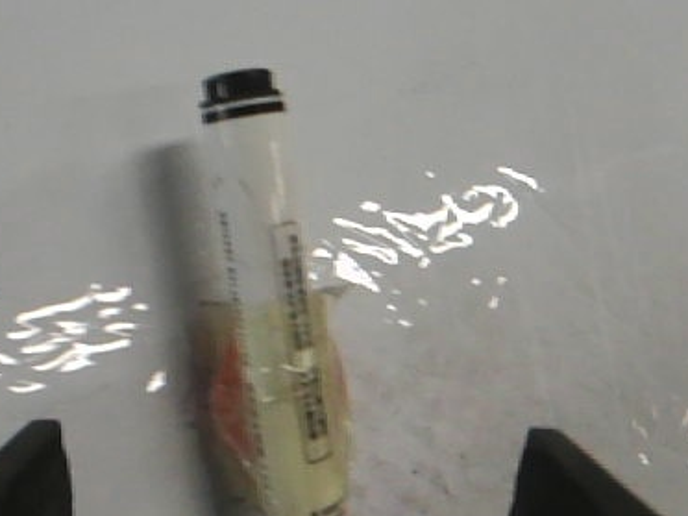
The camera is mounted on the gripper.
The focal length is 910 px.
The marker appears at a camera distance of 165 millimetres.
